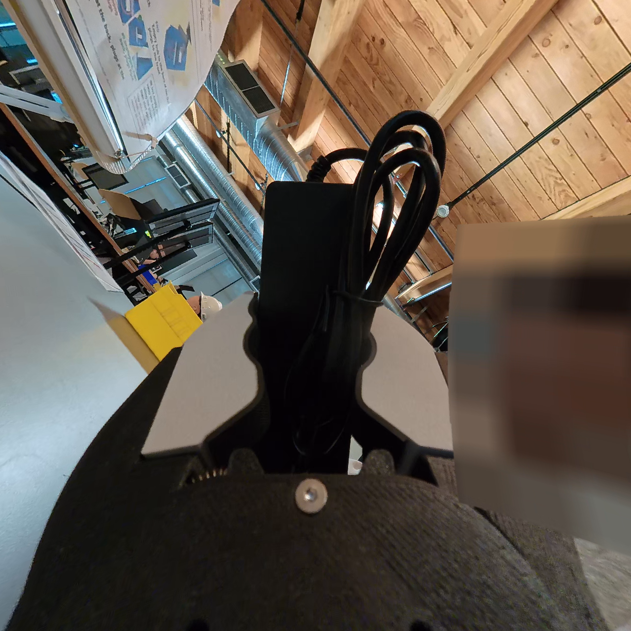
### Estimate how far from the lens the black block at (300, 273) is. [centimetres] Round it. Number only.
11

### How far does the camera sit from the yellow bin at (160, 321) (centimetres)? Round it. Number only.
51

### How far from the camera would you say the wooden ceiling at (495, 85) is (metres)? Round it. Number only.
1.95

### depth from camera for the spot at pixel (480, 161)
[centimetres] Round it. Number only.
229

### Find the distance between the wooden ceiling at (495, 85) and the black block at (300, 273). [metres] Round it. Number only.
2.82

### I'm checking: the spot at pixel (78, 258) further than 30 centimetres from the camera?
yes

